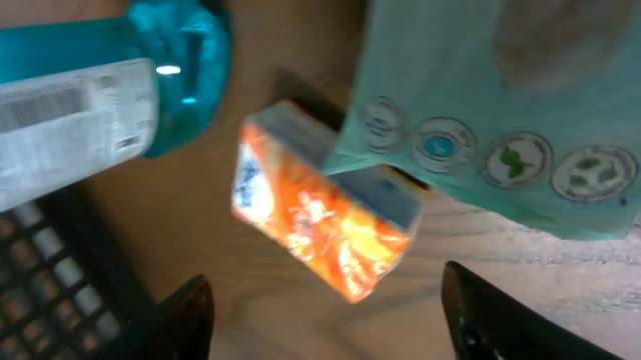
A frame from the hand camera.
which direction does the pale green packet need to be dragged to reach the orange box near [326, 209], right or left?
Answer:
Left.
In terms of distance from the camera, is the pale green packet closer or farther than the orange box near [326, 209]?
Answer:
Closer.
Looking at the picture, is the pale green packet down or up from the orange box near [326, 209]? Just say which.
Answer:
Up.
